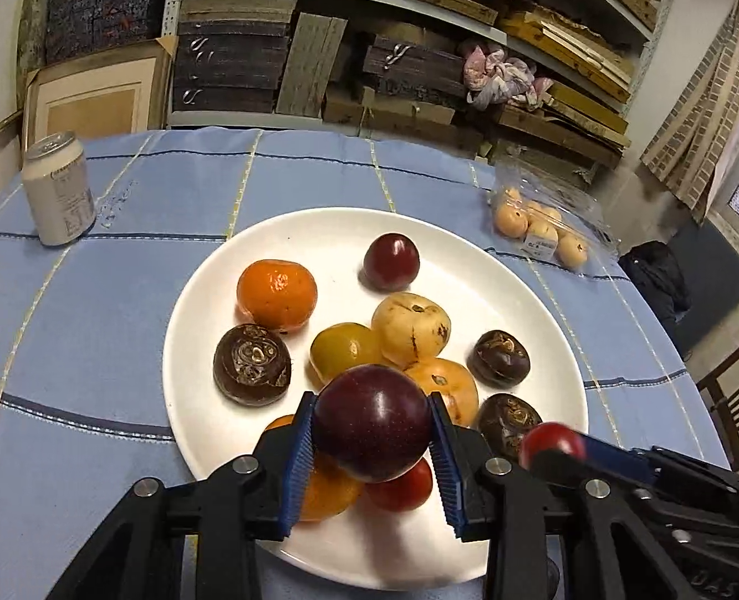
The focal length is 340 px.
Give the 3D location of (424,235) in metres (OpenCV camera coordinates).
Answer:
(0.045, -0.053, 0.277)

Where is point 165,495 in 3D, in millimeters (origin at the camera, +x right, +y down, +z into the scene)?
(-51, 47, 63)

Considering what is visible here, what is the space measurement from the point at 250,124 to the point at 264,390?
1.195m

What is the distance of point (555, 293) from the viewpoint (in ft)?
1.082

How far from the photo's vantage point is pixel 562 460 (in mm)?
106

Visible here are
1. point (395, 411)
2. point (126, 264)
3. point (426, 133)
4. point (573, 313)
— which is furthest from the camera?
point (426, 133)

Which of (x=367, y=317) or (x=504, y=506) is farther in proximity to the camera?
(x=367, y=317)

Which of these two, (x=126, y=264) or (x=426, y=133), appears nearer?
(x=126, y=264)

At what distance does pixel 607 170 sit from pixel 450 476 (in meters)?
1.835

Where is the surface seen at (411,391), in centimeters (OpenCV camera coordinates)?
(1.3, 2.9, 10.5)

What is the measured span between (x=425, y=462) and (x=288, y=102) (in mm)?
1243

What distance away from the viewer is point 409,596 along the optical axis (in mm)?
119

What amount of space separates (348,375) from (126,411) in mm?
140

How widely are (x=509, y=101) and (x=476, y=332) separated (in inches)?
46.07

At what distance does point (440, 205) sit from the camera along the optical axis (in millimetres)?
389

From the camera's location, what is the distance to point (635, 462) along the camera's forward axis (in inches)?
4.07

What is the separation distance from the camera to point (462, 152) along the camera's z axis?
4.089 ft

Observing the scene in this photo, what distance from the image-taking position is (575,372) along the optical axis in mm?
203

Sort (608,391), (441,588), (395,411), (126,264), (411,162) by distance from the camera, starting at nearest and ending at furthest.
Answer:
1. (395,411)
2. (441,588)
3. (126,264)
4. (608,391)
5. (411,162)

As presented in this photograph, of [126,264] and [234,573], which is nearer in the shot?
[234,573]

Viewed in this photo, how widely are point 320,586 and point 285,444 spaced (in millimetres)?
97

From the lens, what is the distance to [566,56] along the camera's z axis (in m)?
0.891

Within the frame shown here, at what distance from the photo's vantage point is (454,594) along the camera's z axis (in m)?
0.122
